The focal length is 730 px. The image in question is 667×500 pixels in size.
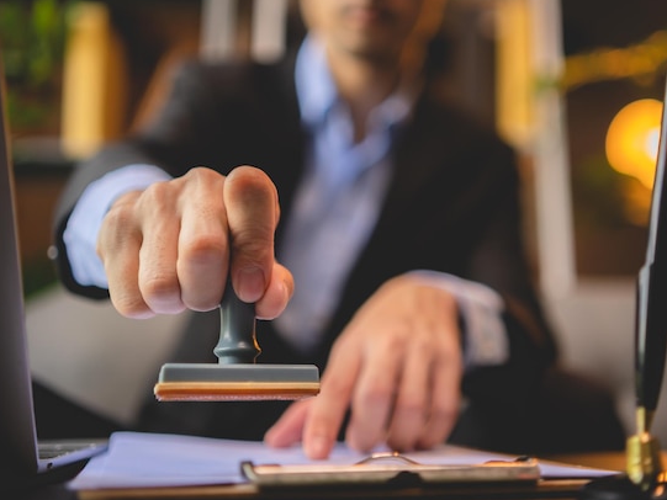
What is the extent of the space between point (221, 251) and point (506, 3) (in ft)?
4.89

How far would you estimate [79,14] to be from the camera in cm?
148

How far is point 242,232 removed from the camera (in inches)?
9.7

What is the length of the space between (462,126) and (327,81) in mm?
232

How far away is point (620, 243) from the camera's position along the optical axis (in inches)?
61.2

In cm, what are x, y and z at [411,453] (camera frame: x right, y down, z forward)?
(4, 11, 40)

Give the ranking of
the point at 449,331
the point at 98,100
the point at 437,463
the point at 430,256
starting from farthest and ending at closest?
the point at 98,100, the point at 430,256, the point at 449,331, the point at 437,463

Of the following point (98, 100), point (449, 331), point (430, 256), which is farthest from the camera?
point (98, 100)

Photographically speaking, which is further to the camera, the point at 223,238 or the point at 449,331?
the point at 449,331

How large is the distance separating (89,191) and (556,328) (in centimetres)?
85

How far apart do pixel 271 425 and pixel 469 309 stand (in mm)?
175

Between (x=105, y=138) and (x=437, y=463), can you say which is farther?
(x=105, y=138)

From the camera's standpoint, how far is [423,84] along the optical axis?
1204 millimetres

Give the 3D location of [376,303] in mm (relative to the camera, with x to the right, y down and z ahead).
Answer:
(31, 38, 522)

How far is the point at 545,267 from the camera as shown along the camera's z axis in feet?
4.85

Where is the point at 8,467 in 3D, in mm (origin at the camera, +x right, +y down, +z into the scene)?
(-119, 80, 269)

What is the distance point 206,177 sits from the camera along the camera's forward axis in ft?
0.85

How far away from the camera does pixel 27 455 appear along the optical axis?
0.27 m

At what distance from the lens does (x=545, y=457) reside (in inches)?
19.6

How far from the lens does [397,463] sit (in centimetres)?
31

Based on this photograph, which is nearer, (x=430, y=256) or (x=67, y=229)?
(x=67, y=229)

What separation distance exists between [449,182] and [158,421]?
0.51m

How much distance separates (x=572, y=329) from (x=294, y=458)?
80cm
